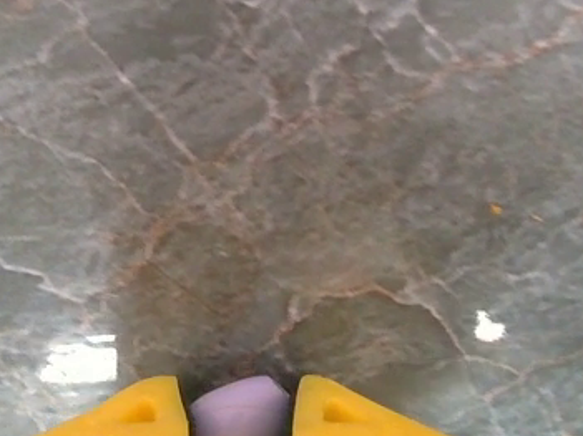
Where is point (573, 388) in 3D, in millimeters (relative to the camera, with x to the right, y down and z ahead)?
(39, 24, 95)

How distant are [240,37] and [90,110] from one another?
2.2 cm

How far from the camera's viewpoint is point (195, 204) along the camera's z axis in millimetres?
86

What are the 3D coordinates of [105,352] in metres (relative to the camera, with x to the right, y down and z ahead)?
(-0.027, 0.020, 0.094)

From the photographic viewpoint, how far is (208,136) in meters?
0.082

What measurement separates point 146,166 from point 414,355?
45mm

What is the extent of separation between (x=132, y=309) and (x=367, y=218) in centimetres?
3.5

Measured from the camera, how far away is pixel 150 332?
0.093 metres

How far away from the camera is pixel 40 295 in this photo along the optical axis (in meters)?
0.091

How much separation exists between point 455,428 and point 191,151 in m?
0.055

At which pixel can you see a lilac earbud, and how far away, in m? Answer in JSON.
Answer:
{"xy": [240, 428], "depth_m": 0.091}

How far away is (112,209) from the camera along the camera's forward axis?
86mm

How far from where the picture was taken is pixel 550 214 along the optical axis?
85mm

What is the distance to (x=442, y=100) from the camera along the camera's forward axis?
0.080 metres

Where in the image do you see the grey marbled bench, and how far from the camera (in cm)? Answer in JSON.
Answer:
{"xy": [206, 29], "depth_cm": 7.7}

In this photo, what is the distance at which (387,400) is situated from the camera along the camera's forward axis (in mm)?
96
